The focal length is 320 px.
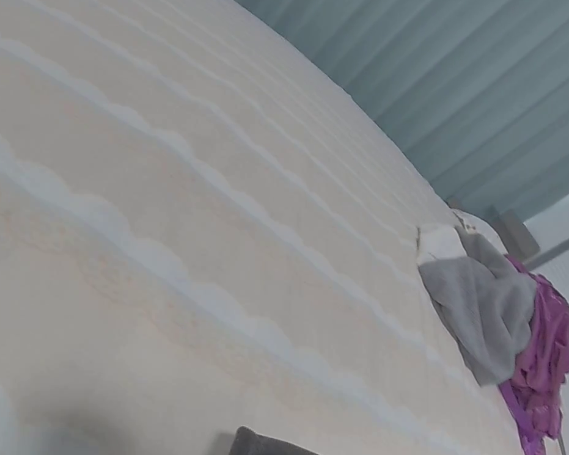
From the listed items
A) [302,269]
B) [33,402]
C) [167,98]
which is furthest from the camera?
[167,98]

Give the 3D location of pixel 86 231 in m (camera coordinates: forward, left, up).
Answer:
(0.101, 0.069, 0.002)

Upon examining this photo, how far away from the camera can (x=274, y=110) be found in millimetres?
342

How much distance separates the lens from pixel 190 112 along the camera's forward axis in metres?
0.21

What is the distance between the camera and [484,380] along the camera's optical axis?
0.31 metres

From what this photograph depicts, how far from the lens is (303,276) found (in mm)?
178

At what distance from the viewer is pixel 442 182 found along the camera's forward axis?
5.114ft

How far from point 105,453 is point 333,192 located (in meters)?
0.27

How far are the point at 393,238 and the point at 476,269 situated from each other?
122 mm

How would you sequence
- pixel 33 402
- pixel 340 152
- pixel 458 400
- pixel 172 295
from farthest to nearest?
pixel 340 152 > pixel 458 400 > pixel 172 295 > pixel 33 402

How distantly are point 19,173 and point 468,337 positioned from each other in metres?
0.39

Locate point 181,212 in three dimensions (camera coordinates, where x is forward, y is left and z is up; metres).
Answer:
(0.141, 0.046, 0.008)

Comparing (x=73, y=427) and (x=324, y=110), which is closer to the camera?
(x=73, y=427)

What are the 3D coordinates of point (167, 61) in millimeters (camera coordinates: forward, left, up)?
(247, 89, 140)

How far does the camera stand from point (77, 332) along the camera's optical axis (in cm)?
7.6

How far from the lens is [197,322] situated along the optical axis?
0.11 meters

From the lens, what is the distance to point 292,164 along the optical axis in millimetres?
273

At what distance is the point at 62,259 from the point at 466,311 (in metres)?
0.38

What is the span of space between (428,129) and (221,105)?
1.41 metres

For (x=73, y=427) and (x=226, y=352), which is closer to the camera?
(x=73, y=427)

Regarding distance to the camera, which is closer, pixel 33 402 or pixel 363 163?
pixel 33 402

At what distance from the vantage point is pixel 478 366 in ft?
1.02

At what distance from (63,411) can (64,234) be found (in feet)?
0.20
